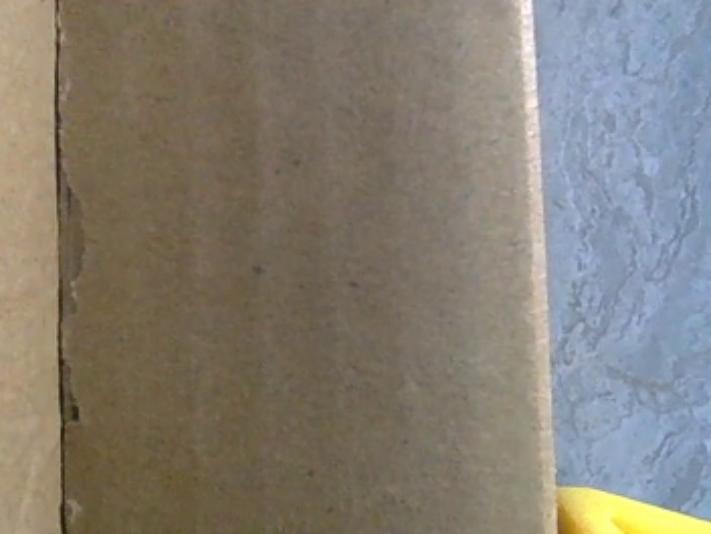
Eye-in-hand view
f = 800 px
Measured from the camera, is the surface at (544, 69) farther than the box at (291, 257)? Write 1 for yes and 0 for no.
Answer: 1
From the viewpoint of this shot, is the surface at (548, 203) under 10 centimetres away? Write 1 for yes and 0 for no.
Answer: 0
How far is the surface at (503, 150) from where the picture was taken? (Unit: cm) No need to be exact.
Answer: Approx. 8 centimetres.
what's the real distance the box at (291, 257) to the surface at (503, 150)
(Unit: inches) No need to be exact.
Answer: Approx. 1 inch.
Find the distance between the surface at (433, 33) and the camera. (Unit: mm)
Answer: Approx. 75 millimetres.
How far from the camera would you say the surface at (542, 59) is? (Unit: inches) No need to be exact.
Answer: Approx. 9 inches.
